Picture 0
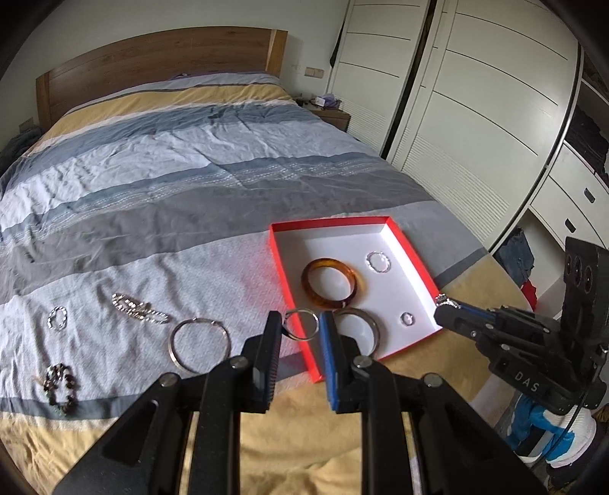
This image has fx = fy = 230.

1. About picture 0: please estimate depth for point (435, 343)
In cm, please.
27.2
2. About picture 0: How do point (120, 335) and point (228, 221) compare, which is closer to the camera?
point (120, 335)
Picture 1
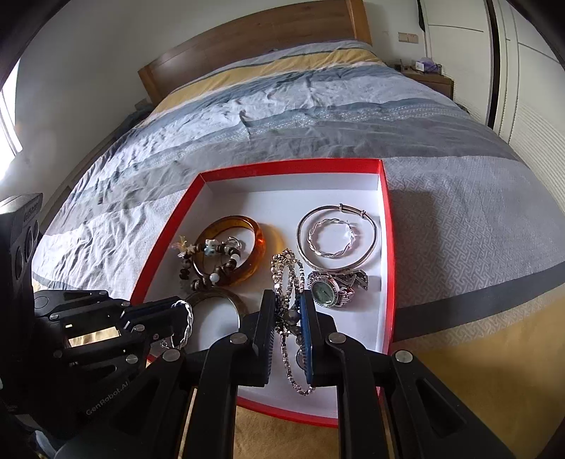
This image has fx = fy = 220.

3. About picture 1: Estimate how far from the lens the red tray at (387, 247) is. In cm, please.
13.6
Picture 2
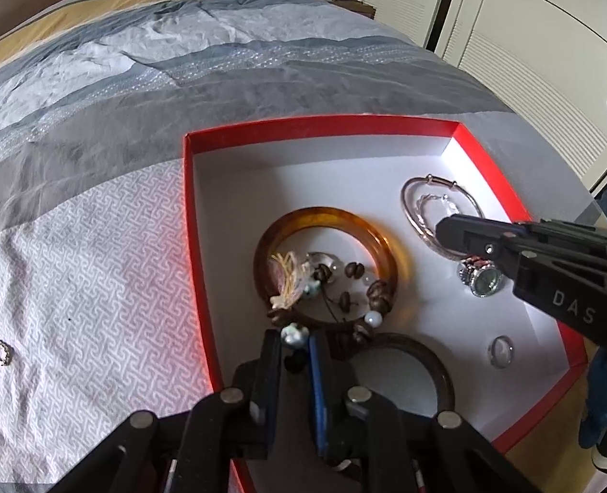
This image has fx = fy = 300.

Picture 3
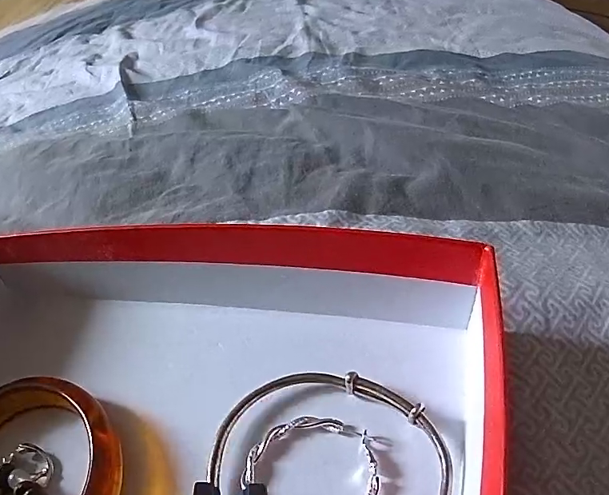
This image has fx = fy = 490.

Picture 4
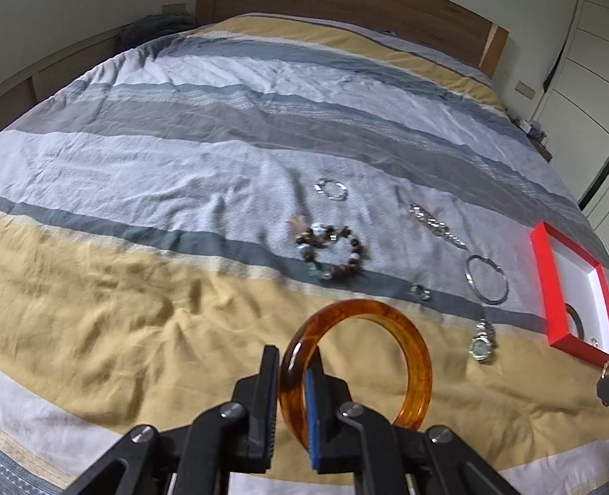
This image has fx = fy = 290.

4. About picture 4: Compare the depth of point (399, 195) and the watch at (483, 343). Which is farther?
point (399, 195)
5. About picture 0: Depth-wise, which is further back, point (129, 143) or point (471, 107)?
point (471, 107)
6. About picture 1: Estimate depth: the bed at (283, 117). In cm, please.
40.6
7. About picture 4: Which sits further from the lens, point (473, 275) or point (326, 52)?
point (326, 52)
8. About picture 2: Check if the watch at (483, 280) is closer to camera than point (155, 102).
Yes
